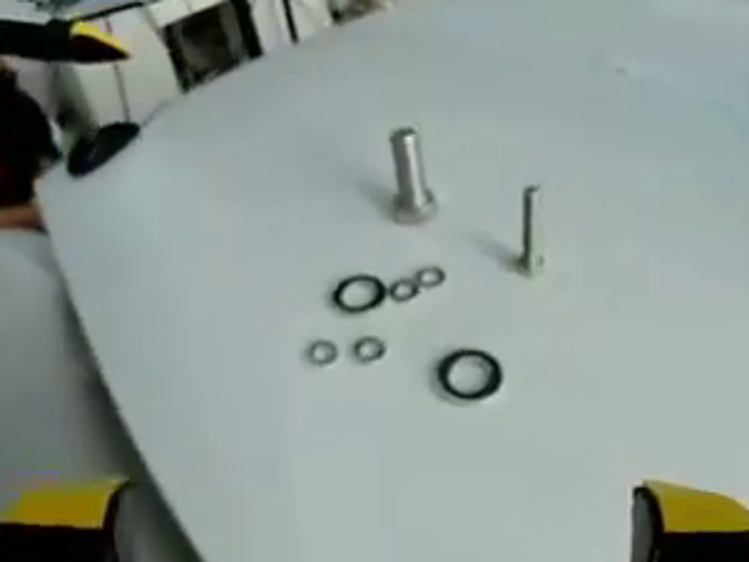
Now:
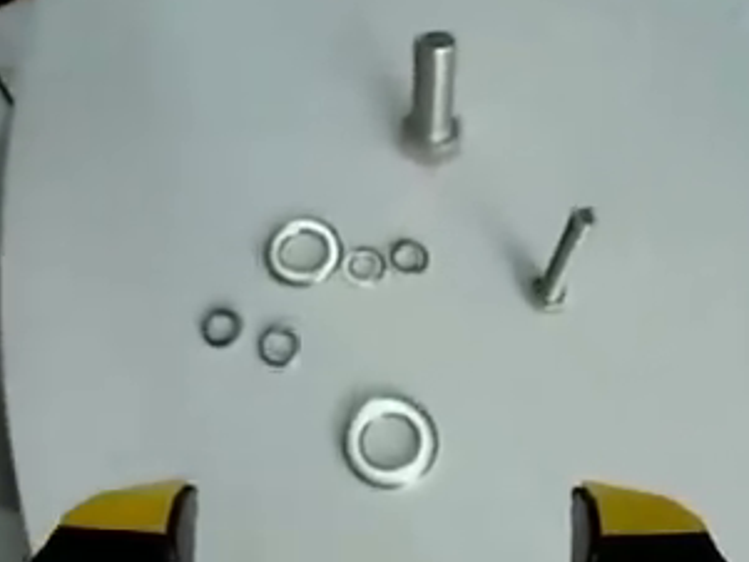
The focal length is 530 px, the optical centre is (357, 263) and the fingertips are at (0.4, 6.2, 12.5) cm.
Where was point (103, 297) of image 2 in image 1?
[217, 365]
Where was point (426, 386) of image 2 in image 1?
[480, 341]
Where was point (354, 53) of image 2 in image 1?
[335, 168]
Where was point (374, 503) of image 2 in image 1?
[473, 415]
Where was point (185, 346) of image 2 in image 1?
[299, 372]
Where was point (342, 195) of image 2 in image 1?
[368, 256]
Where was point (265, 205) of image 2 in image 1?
[318, 278]
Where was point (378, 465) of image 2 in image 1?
[464, 391]
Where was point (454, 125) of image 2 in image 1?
[429, 194]
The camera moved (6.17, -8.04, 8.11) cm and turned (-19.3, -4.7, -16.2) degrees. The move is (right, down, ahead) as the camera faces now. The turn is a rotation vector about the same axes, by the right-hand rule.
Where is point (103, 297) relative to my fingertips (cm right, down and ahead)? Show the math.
Same point in image 1: (217, 365)
Lens distortion: too large to triangulate
Depth ≈ 23.1 cm
Right of the camera ≈ -12.1 cm
Down from the camera ≈ 1.6 cm
From the fingertips = (right, down, depth) − fingertips = (-12.1, 1.6, 23.1) − (0.4, 6.2, 12.5) = (-12.5, -4.6, 10.6) cm
If I closed now, would that point be between the fingertips? no
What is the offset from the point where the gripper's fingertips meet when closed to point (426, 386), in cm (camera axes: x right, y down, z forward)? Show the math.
Same point in image 1: (480, 341)
Lens distortion: small
With the camera's turn undone = (480, 341) rotated by (19.3, 4.7, 16.2) degrees = (524, 201)
Parallax in y = 201 − 386 = -185 px
Pixels from centre = 201 − 263 = -62 px
Depth = (focal length × move down − pixels from centre × move ahead) ÷ parallax = (530 × (-8.04) − (-62) × 8.11) ÷ (-185) = (-4261.2 − (-502.82)) ÷ (-185) = -3758.38 ÷ (-185) = 20.3 cm
Right of the camera ≈ 2.7 cm
Down from the camera ≈ 4.9 cm
From the fingertips = (right, down, depth) − fingertips = (2.7, 4.9, 20.3) − (0.4, 6.2, 12.5) = (2.3, -1.3, 7.8) cm
If I closed now, would that point be between the fingertips? no
